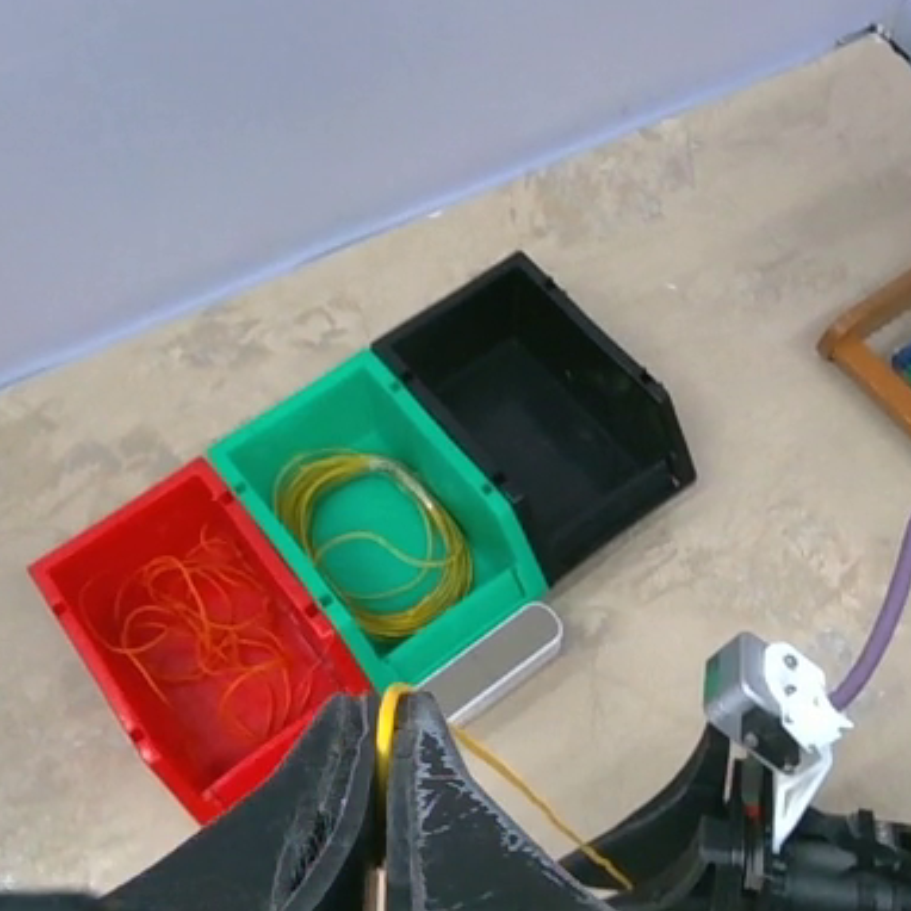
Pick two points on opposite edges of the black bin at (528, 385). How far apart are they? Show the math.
Actual span ~ 18.4 cm
Edges: (458, 289), (633, 521)
Span in the image = sqrt((633 - 458)**2 + (521 - 289)**2) = 291 px
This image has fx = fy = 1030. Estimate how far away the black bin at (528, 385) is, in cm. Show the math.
Depth = focal length * actual span / span in the image = 1030 * 18.4 / 291 = 65.1 cm
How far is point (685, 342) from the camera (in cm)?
72.4
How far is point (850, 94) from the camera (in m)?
0.82
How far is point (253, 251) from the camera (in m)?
0.75
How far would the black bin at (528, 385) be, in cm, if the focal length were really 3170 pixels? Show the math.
Depth = focal length * actual span / span in the image = 3170 * 18.4 / 291 = 200.4 cm
